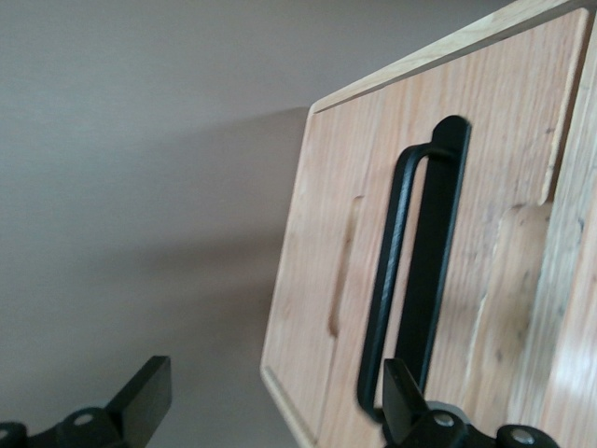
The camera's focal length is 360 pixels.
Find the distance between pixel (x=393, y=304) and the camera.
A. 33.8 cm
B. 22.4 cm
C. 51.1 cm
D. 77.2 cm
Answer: B.
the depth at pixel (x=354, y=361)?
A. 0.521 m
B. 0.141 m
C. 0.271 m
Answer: C.
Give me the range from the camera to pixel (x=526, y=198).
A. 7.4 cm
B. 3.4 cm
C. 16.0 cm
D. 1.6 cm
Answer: C.
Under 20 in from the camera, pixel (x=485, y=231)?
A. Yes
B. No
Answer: A.
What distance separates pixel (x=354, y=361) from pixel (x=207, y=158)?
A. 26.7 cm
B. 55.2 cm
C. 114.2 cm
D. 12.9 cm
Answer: A.
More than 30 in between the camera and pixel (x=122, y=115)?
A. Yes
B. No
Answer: B.
